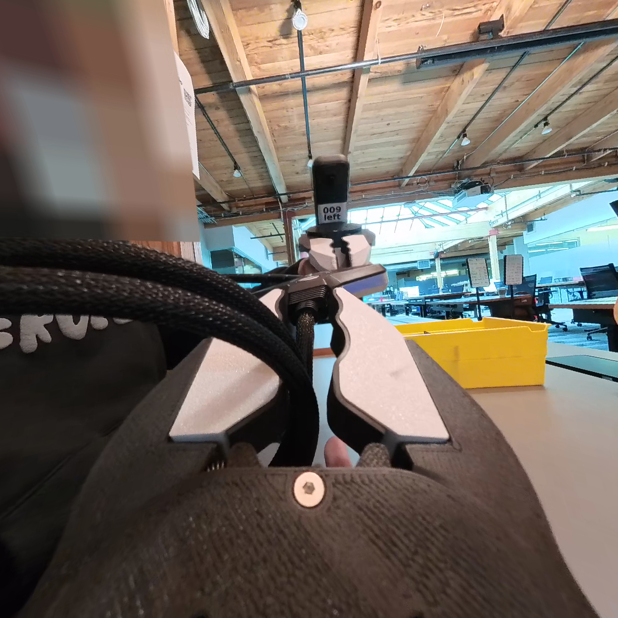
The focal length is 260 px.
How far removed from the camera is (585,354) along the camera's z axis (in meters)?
0.590

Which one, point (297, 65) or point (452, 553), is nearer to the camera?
point (452, 553)

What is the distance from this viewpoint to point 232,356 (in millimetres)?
86

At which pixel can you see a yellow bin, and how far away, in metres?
(474,354), 0.442 metres

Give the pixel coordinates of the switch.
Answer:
(354,277)

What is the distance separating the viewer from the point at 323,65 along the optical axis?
2.767 metres

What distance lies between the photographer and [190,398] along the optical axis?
0.072m

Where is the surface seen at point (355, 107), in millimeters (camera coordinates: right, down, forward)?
(545, -2350, 3016)

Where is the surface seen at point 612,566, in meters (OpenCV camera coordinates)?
(0.181, 0.153, 0.154)

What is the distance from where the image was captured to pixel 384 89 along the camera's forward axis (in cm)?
316.7

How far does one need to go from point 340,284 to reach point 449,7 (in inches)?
145.40

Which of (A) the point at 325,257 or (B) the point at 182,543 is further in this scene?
(A) the point at 325,257

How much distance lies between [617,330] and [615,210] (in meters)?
0.928

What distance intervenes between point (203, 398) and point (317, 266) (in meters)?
0.209

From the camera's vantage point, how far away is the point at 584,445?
268 mm

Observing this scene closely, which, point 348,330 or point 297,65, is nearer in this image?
point 348,330

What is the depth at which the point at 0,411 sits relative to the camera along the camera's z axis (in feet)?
0.661

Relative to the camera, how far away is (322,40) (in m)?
2.510

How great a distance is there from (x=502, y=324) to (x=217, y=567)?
663mm
